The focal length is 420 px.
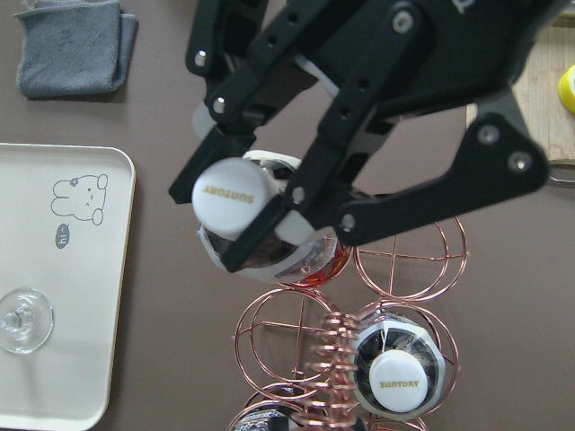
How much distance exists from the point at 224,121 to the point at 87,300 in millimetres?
381

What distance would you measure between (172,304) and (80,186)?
0.174m

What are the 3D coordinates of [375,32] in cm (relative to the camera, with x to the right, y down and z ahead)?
(2.6, -5.5, 12.4)

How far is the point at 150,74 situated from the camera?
50.4 cm

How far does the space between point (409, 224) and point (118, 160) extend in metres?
0.430

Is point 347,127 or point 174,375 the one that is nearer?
point 347,127

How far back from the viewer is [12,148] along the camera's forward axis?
1.593ft

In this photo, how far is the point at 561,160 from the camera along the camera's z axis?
456 mm

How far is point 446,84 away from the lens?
0.120m

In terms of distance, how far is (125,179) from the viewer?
47.9cm

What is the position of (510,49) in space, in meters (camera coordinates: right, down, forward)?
(0.059, -0.045, 0.111)

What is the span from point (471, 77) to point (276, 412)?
27.7cm

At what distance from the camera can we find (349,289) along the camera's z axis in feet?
1.474

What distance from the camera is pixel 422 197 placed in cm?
12.4

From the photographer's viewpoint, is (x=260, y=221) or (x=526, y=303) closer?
(x=260, y=221)

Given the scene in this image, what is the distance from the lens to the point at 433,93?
0.122 metres

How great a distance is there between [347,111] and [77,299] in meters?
0.429

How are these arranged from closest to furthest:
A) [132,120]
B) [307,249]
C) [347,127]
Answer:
[347,127], [307,249], [132,120]

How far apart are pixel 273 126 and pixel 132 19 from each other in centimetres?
22.3

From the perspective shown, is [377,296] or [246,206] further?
[377,296]

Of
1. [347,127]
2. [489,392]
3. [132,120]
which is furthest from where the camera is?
[132,120]

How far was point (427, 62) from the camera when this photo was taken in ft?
0.397

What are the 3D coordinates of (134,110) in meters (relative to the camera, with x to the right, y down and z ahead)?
(-0.182, -0.127, 0.496)
